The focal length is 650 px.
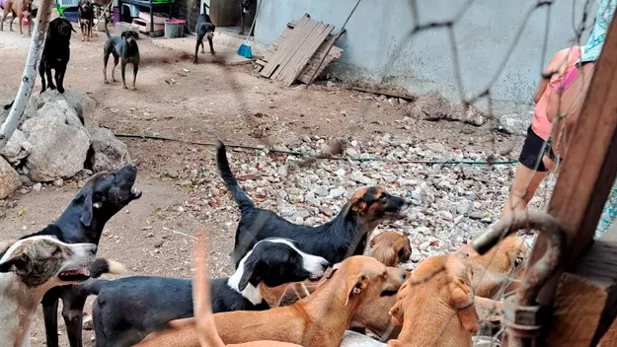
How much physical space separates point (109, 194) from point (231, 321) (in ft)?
5.30

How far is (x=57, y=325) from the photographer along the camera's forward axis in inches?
152

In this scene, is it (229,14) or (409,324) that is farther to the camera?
(229,14)

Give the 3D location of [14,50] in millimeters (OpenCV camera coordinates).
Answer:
(-5136, -2145, 11164)

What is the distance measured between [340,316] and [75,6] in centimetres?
1227

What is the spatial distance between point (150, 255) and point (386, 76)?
5952 millimetres

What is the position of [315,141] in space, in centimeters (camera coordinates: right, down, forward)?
(8, -37, 751)

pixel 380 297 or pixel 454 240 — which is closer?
pixel 380 297

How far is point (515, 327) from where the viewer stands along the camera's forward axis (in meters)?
0.78

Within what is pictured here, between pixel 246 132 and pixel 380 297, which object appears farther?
pixel 246 132

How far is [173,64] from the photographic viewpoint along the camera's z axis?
35.5 feet

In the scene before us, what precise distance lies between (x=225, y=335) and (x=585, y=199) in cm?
218

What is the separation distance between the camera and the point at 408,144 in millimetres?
7535

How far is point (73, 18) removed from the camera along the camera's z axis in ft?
46.4

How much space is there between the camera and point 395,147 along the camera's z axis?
7.35m

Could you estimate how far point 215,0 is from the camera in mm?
12322

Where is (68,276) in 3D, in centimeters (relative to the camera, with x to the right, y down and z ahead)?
(-110, 47, 292)

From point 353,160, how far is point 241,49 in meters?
5.74

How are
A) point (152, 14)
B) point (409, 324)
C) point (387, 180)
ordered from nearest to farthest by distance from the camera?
point (409, 324) → point (387, 180) → point (152, 14)

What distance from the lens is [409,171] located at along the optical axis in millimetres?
6510

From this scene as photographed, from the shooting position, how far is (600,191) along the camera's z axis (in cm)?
75

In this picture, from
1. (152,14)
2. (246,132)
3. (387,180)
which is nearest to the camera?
(387,180)

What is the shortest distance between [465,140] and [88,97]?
14.9ft
